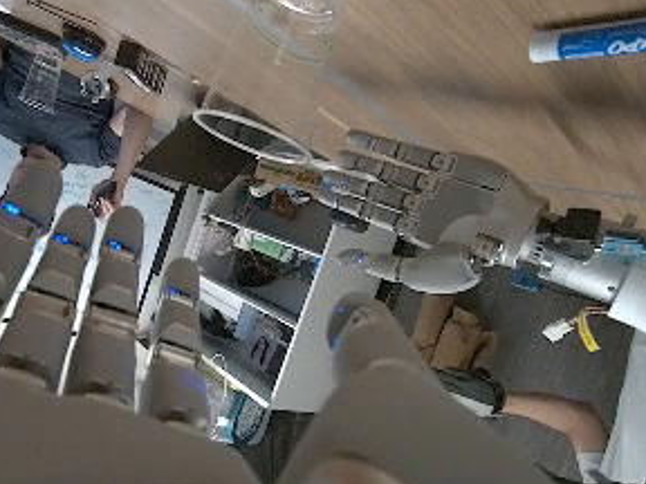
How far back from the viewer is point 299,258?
98.01 inches

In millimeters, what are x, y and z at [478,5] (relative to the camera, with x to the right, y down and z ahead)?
(97, -145, 383)

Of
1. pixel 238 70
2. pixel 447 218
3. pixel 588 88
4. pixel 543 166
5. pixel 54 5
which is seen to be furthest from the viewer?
pixel 54 5

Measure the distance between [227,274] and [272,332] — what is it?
49.1cm

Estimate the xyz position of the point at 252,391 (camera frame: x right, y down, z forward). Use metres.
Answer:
(-0.318, 0.616, 2.172)

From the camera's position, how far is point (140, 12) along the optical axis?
0.563 m

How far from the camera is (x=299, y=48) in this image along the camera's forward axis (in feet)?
1.209

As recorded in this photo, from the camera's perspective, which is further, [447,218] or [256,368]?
[256,368]

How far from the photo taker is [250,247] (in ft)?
8.472

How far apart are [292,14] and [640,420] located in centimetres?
135.6

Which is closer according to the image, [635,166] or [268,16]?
[268,16]

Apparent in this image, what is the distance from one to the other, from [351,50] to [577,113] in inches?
7.75

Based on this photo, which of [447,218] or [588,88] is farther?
[447,218]

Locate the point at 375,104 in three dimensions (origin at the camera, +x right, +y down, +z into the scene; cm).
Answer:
(5.3, -14.6, 62.5)

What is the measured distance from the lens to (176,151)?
3.488 ft

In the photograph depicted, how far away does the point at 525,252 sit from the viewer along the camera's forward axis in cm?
52.1

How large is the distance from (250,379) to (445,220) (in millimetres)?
1886

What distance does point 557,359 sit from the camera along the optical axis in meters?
1.993

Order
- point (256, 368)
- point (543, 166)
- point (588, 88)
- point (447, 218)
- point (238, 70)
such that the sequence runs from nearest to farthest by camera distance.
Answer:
point (238, 70) → point (588, 88) → point (447, 218) → point (543, 166) → point (256, 368)

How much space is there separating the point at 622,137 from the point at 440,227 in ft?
0.522

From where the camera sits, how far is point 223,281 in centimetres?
262.9

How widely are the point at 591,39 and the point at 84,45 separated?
0.811 meters

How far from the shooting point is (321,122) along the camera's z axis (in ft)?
2.503
